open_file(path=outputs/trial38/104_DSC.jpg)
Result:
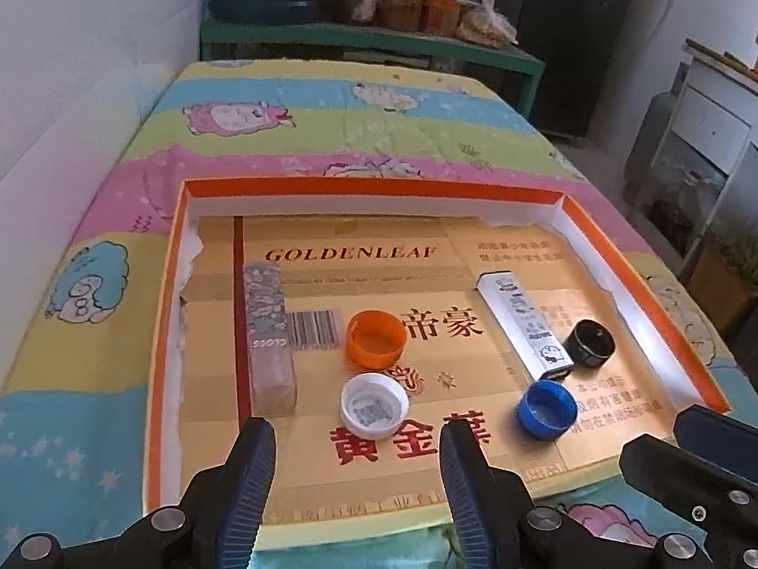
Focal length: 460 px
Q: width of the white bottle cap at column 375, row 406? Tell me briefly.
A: Around 32 mm across.
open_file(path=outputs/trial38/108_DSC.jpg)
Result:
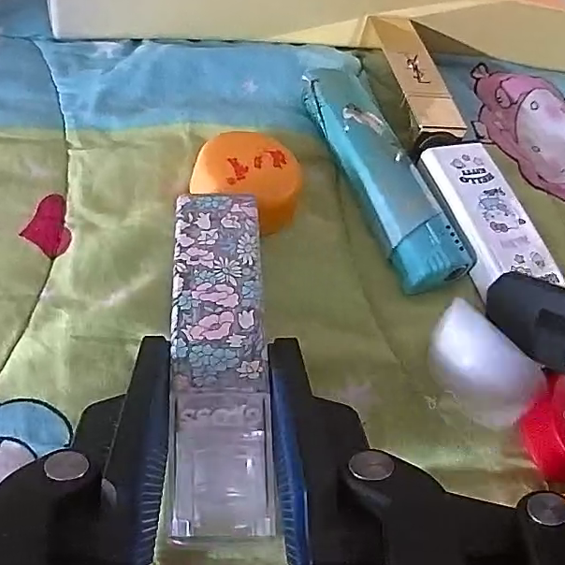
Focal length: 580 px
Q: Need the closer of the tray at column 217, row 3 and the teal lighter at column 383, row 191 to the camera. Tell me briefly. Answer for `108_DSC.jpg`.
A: The teal lighter.
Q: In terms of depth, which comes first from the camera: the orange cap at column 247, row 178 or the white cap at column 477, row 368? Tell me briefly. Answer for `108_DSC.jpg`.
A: Closer: the white cap
